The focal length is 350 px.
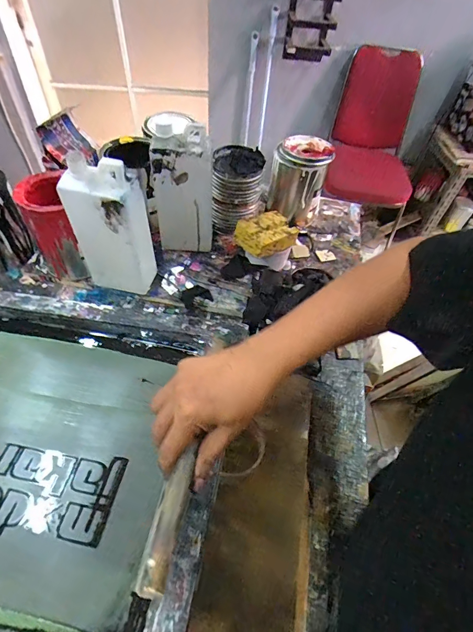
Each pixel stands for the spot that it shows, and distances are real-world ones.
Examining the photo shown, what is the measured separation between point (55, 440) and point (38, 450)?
2.0cm

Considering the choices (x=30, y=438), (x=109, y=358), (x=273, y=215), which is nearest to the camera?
(x=30, y=438)

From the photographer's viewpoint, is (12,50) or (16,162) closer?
(12,50)

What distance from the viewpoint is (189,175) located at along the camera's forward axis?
1.828 ft

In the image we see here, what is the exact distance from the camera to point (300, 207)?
2.427ft

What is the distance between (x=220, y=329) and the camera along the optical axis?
498mm

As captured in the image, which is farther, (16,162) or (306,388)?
(16,162)

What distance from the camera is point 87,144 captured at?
0.64 meters

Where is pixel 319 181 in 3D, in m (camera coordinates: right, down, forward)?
(0.167, -0.268, 0.704)

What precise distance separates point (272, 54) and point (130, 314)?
1.62 metres

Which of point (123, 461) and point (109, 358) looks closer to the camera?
point (123, 461)

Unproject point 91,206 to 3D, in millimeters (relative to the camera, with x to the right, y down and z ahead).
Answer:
(-195, -146, 472)

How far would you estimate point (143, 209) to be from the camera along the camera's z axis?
50.3cm

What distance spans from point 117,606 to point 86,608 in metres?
0.03

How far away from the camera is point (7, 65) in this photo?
5.532 feet

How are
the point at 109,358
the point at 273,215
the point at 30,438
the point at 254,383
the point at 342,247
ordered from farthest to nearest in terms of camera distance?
1. the point at 342,247
2. the point at 273,215
3. the point at 109,358
4. the point at 30,438
5. the point at 254,383

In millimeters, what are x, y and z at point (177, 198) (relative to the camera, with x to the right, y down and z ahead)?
(-99, -197, 591)

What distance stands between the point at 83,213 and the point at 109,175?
0.214 ft

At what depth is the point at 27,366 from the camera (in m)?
0.50

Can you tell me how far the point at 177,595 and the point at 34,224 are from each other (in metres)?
0.52

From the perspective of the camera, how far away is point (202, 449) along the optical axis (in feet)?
1.10

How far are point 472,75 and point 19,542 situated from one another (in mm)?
2216

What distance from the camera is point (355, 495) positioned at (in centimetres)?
44.3
